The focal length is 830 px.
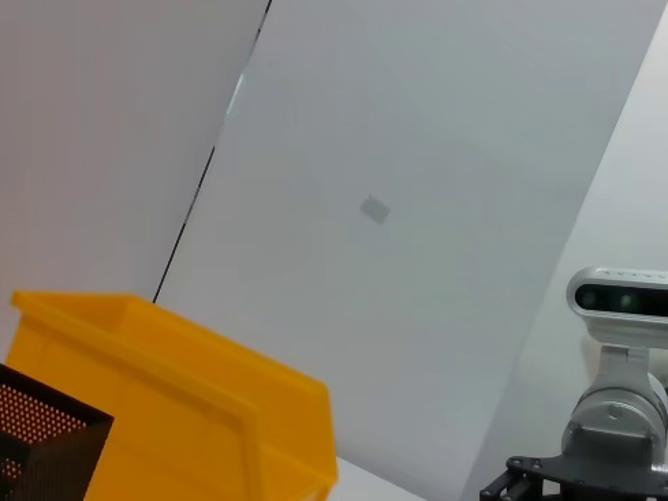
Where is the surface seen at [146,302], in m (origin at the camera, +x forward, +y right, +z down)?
(0.666, -0.148, 0.041)

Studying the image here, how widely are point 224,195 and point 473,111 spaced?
0.29 meters

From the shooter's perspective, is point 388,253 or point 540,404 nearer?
point 388,253

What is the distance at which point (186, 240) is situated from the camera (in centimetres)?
96.1

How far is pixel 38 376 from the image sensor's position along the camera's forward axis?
21.51 inches

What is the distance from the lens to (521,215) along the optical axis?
2.861 feet

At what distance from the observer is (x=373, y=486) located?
2.731ft

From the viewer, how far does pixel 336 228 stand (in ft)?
3.01

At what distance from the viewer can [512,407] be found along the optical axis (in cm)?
269.8

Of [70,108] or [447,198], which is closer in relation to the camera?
[70,108]

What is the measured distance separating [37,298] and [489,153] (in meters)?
0.50

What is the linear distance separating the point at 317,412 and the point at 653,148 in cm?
215.5

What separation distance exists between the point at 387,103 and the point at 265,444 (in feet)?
1.41

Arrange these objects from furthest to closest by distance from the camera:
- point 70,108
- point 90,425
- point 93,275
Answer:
point 93,275, point 70,108, point 90,425

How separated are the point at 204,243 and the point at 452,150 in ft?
0.98

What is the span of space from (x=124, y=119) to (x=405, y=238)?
315 millimetres

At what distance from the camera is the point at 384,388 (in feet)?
2.97

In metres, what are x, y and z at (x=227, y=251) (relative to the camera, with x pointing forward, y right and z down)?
(0.950, -0.121, 0.002)

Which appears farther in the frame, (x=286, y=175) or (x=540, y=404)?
(x=540, y=404)

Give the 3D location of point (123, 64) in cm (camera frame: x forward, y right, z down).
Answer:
(73.5, -18.2, -16.1)

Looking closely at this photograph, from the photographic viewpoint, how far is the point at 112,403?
1.731ft

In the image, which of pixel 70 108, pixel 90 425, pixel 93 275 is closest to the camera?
pixel 90 425

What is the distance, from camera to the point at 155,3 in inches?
29.30
